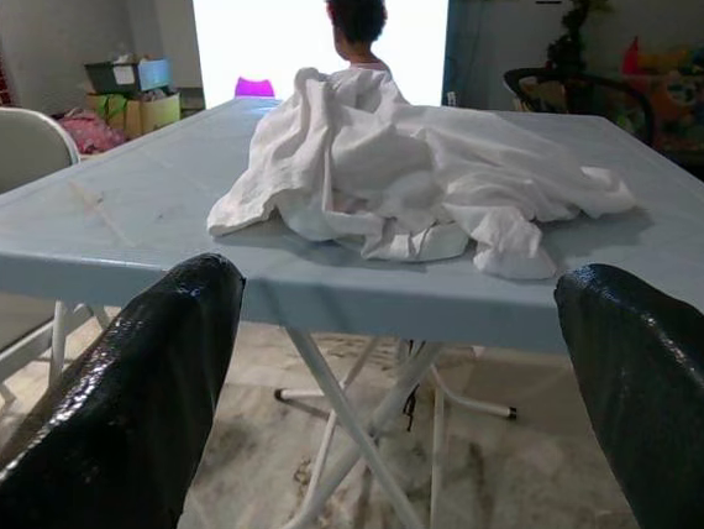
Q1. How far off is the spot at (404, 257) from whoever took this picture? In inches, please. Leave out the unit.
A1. 14.9

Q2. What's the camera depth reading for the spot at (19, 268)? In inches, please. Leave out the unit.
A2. 16.7

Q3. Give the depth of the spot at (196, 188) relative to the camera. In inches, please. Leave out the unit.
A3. 22.5

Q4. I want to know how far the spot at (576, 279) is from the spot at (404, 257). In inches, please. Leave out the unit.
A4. 11.1

